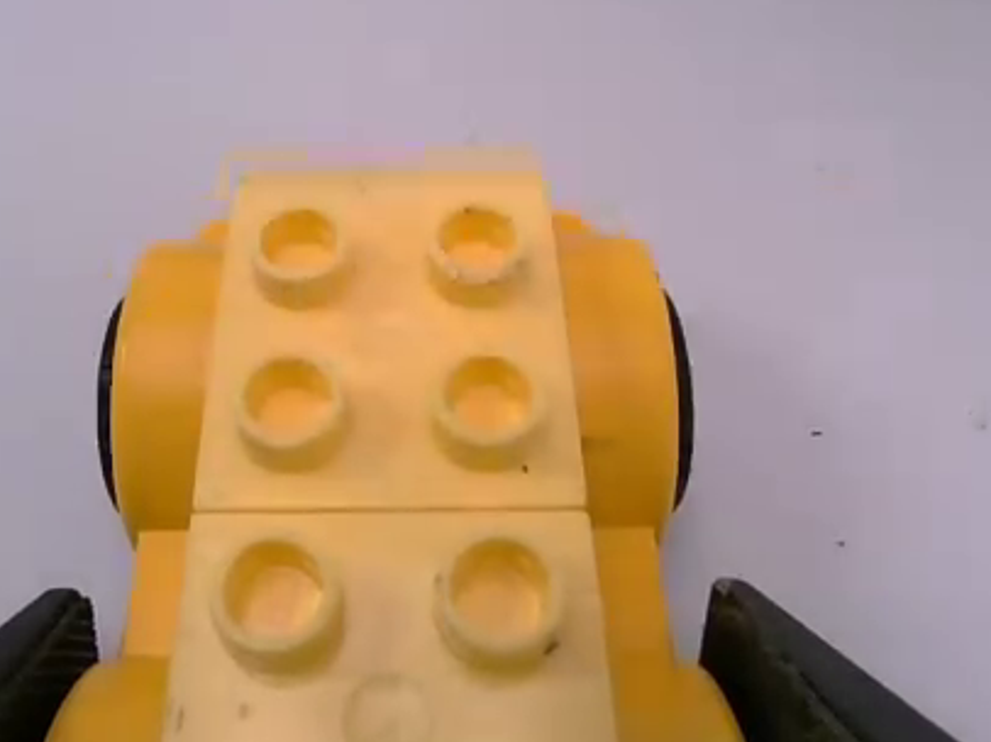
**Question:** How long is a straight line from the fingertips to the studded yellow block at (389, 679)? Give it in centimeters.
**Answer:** Around 2.4 centimeters, I'd say.

